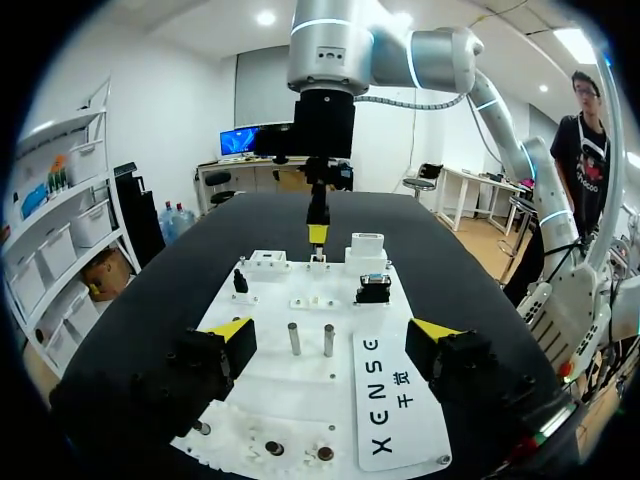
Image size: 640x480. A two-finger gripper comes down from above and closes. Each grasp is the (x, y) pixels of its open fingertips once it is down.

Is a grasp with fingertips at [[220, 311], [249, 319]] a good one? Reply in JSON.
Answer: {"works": false, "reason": "misses"}

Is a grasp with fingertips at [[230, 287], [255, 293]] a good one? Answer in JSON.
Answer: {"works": true}

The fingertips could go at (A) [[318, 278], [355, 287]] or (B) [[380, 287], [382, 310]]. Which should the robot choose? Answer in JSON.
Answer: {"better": "B", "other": "misses"}

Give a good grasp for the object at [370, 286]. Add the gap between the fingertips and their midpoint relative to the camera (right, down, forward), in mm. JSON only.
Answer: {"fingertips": [[348, 296], [395, 296]], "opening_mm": 57, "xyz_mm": [50, 62, 242]}

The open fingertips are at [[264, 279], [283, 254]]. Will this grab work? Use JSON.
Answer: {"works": true}

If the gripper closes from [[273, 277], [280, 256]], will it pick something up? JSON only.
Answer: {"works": true}

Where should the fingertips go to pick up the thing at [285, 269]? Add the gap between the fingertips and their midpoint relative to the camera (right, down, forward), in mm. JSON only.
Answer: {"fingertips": [[244, 266], [295, 264]], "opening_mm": 82, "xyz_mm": [-92, 32, 314]}

